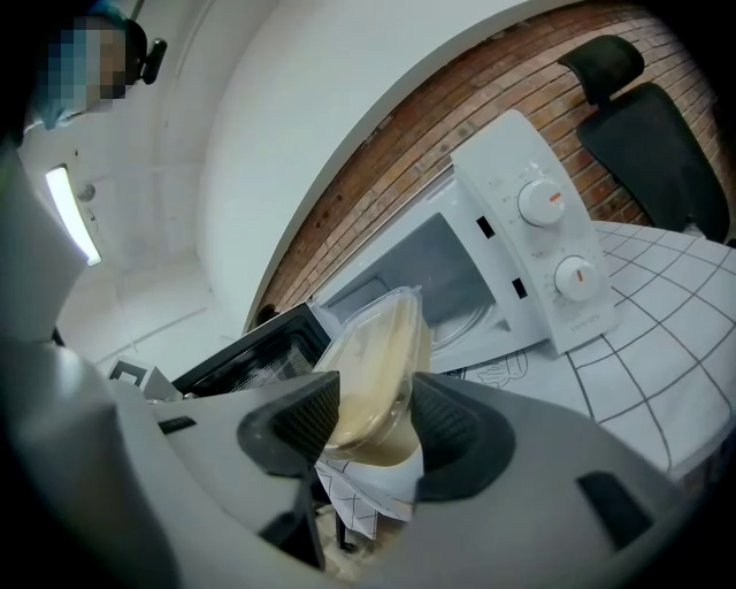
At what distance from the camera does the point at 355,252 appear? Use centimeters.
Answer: 25.5 cm
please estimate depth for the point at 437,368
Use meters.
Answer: 0.262 m
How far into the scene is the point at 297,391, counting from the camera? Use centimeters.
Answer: 7.4 cm
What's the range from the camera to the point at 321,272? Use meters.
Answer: 0.985 m
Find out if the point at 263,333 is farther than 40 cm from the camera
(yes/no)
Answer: no
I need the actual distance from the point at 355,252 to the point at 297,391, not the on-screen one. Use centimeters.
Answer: 21.0 cm
